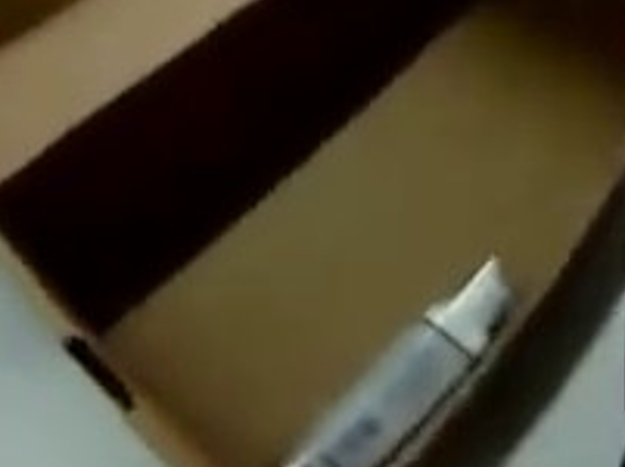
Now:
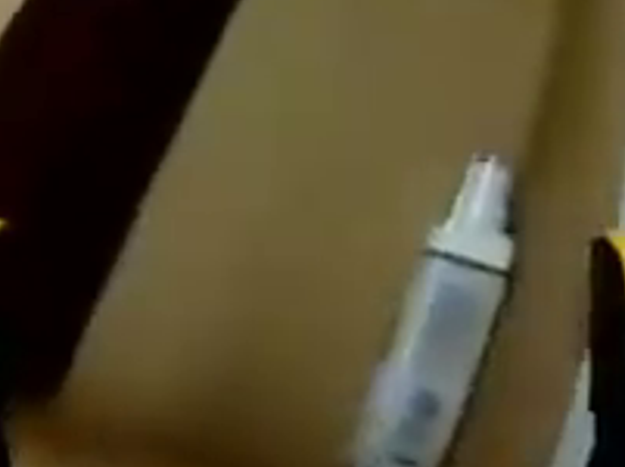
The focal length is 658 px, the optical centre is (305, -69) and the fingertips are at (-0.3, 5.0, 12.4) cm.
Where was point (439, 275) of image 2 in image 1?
[428, 341]
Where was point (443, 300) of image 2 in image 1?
[421, 359]
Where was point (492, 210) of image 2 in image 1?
[486, 311]
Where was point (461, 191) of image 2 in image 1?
[472, 283]
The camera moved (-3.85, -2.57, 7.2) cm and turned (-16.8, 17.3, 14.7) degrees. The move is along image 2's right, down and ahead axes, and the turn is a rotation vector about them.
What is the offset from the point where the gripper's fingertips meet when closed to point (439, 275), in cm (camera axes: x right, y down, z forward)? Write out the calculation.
Match in image 1: (428, 341)
Lens distortion: too large to triangulate
Depth by eye ≈ 17.4 cm
Right of the camera ≈ 4.0 cm
Down from the camera ≈ 10.2 cm
Offset = (right, down, depth) − fingertips = (4.0, 10.2, 17.4) − (-0.3, 5.0, 12.4) = (4.3, 5.2, 5.0) cm
Is that point where the fingertips would close? no
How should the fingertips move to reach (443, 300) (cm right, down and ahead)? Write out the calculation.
Match in image 1: (421, 359)
Lens distortion: too large to triangulate
Depth by eye ≈ 16.9 cm
Right of the camera ≈ 4.1 cm
Down from the camera ≈ 10.8 cm
Offset = (right, down, depth) − fingertips = (4.1, 10.8, 16.9) − (-0.3, 5.0, 12.4) = (4.4, 5.8, 4.5) cm
Is that point where the fingertips would close? no
